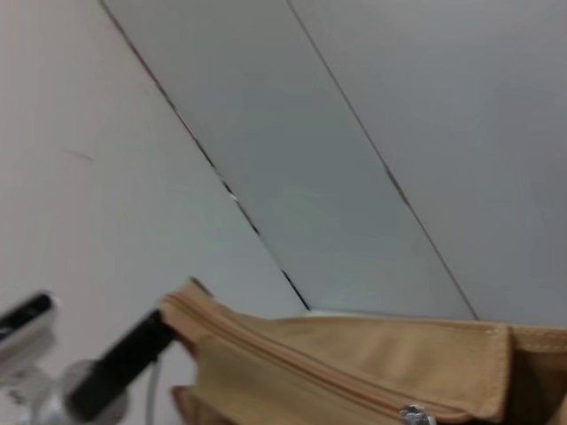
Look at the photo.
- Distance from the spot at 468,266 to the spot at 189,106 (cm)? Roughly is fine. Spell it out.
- fifty-one centimetres
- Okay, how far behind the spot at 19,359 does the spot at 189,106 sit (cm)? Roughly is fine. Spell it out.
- forty-six centimetres
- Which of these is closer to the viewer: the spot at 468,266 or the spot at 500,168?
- the spot at 500,168
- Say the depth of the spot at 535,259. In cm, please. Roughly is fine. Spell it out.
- fifty-six centimetres
